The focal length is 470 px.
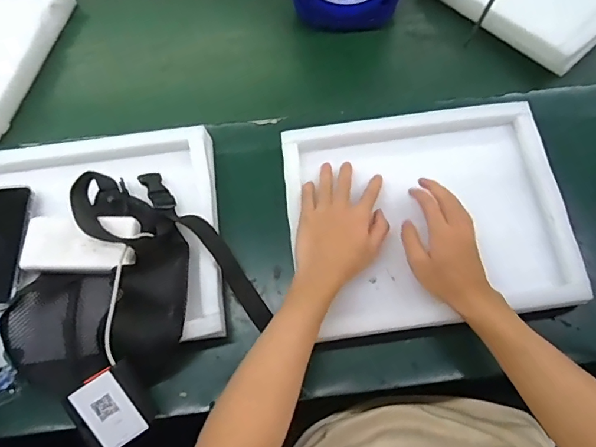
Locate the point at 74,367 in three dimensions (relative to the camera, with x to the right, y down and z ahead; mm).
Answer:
(-268, 174, 581)

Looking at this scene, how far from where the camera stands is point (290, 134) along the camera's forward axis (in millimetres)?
663

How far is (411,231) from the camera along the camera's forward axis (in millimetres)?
588

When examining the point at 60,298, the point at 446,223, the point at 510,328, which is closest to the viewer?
the point at 510,328

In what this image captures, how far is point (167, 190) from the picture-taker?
64.7 cm

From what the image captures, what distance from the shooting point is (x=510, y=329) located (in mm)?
498

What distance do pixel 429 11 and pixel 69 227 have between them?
2.179 ft

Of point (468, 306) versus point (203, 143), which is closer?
point (468, 306)

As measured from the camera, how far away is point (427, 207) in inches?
22.82

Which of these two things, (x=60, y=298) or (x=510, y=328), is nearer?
(x=510, y=328)

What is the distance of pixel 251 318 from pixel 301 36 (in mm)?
520

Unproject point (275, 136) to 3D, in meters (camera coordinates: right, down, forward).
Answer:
(-0.030, -0.121, 0.659)

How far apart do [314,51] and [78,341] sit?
603mm

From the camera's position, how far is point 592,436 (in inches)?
16.81

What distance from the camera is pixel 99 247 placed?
60.5 cm

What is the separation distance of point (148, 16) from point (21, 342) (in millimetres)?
581

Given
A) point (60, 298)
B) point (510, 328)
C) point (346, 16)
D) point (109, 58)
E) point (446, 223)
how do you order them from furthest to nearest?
1. point (109, 58)
2. point (346, 16)
3. point (60, 298)
4. point (446, 223)
5. point (510, 328)

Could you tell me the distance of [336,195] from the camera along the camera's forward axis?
2.006 ft

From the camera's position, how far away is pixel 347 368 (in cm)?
58.3

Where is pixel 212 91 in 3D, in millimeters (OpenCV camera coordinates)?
(-157, -245, 888)

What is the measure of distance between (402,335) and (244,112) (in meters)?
0.523

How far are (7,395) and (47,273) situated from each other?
15.1 cm

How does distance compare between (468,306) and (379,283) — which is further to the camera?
(379,283)
